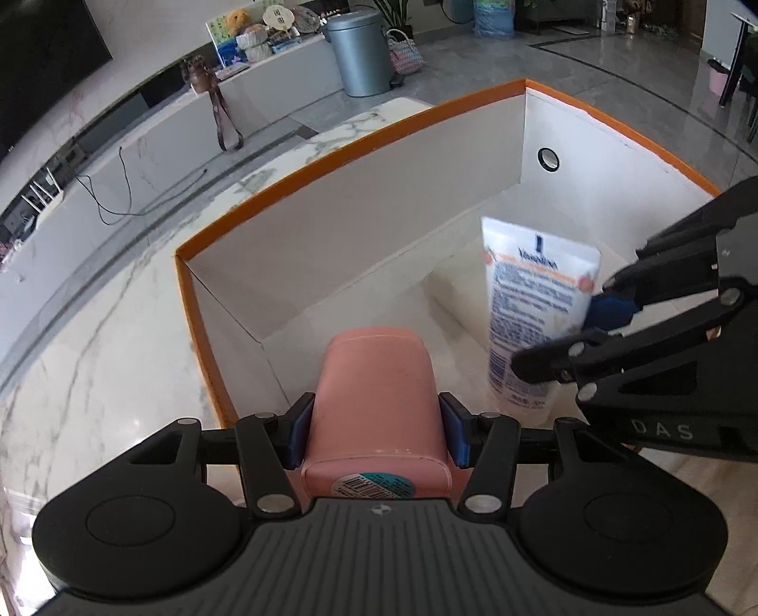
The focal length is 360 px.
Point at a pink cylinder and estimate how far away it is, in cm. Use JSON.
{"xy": [377, 437], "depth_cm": 9.8}
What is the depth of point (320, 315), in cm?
26.7
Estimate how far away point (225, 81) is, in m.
1.142
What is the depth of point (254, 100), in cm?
126.7
